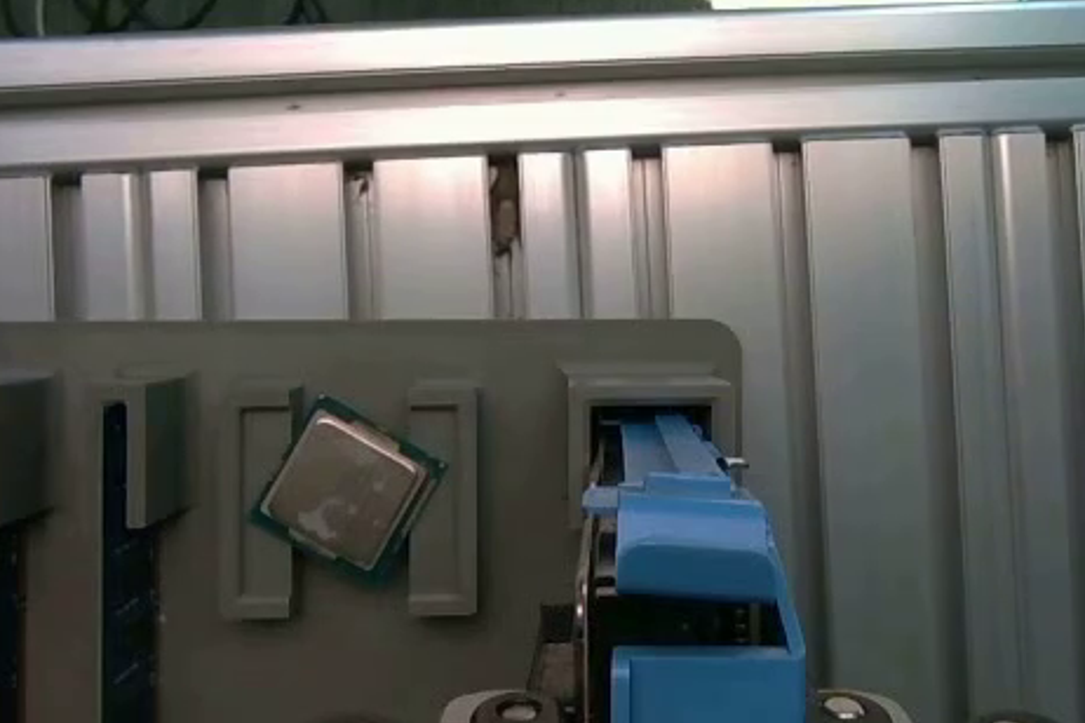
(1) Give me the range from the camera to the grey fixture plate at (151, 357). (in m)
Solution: 0.242 m
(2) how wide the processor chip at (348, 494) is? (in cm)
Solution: 3.6 cm
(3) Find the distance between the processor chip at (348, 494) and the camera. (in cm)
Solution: 23.6 cm
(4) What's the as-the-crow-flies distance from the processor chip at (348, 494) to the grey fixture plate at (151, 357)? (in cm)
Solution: 6.4 cm
